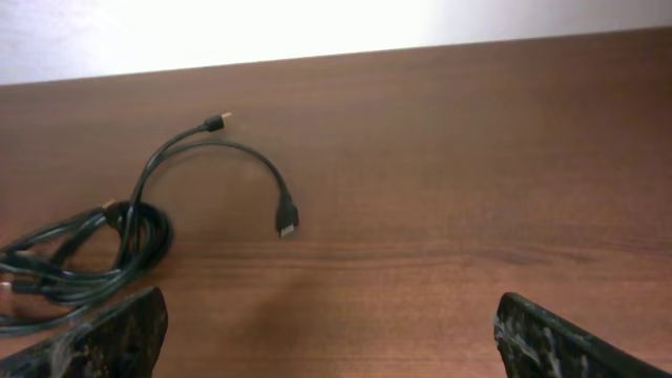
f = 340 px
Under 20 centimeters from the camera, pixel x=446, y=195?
No.
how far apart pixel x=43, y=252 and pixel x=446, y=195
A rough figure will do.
That's roughly 40 centimeters.
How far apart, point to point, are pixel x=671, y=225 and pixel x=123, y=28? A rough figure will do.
Looks like 75 centimeters.
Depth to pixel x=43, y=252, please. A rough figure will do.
33 centimeters.
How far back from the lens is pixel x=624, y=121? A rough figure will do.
I'd estimate 39 centimeters.
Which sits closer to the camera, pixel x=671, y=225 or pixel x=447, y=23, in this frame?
I'd say pixel x=671, y=225.
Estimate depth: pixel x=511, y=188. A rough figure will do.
Close to 33 centimeters.
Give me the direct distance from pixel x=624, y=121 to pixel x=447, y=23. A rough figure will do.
Close to 29 centimeters.
